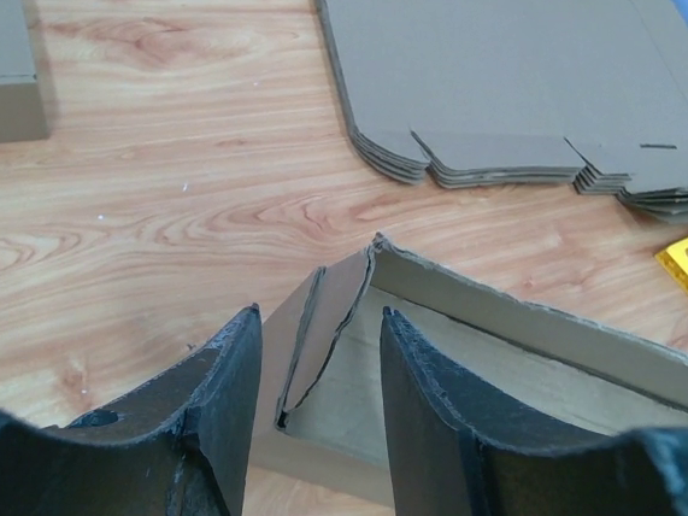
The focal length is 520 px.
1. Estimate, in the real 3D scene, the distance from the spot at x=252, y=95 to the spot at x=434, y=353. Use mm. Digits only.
384
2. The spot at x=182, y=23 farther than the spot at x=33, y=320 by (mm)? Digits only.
137
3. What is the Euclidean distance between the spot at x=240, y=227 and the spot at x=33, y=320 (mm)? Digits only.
150
